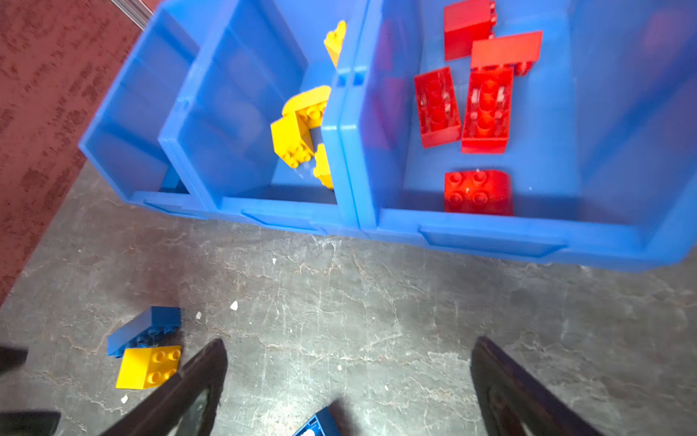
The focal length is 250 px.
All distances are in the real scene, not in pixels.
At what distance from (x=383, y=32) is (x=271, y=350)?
251mm

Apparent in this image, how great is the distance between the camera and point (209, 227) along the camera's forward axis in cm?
31.0

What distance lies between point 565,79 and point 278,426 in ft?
1.157

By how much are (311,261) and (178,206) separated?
151mm

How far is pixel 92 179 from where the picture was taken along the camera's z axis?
0.469 meters

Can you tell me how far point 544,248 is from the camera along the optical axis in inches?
5.52

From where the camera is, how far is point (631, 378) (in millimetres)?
145

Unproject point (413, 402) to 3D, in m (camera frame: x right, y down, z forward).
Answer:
(0.045, 0.120, 0.178)

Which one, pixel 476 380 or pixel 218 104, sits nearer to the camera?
pixel 476 380

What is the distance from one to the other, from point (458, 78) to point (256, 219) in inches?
9.03

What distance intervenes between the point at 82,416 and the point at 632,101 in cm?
54.5

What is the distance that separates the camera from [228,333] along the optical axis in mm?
251

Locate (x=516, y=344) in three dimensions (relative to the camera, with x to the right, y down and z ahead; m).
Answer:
(0.110, 0.078, 0.168)

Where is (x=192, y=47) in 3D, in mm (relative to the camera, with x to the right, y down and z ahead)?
(-218, -223, 342)

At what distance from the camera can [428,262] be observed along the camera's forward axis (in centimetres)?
20.4

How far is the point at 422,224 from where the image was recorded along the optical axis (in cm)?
15.9

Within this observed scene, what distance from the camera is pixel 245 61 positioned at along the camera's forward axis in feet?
0.800

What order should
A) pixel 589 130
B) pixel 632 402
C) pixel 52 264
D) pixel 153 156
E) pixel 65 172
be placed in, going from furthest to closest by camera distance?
pixel 65 172
pixel 52 264
pixel 153 156
pixel 589 130
pixel 632 402

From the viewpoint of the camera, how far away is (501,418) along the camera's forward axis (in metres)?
0.082

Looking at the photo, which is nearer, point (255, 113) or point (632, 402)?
point (632, 402)

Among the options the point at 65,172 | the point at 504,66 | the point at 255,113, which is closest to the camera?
the point at 504,66

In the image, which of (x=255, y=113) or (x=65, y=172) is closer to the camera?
(x=255, y=113)

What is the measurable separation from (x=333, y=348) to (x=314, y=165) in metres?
0.169
